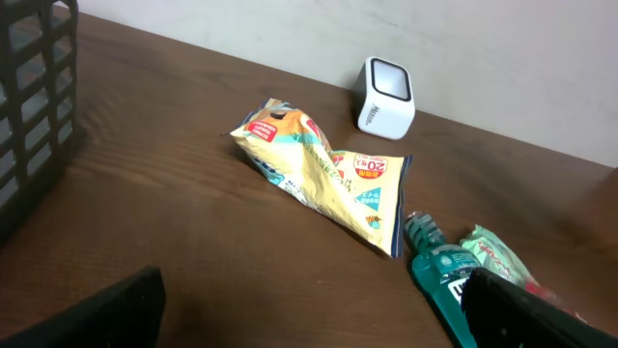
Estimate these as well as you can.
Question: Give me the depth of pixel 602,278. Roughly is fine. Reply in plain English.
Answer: About 44 centimeters.

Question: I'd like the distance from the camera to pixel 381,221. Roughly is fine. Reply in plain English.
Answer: Somewhere near 31 centimeters.

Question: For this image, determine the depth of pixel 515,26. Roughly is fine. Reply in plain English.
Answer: Approximately 58 centimeters.

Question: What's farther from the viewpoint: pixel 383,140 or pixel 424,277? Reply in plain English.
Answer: Pixel 383,140 is further away.

